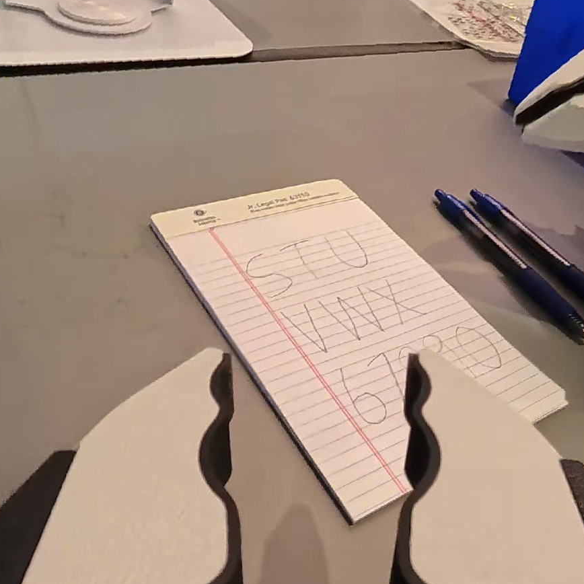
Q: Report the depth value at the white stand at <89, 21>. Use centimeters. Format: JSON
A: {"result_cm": 49.3}
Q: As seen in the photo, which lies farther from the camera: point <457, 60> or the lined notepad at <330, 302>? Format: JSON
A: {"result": "point <457, 60>"}
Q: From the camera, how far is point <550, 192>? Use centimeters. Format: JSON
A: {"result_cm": 40.7}
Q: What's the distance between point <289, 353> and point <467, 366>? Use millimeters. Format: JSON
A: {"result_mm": 88}
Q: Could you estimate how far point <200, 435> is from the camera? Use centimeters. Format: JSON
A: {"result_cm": 9.4}
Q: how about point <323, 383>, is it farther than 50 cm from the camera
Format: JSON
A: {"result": false}
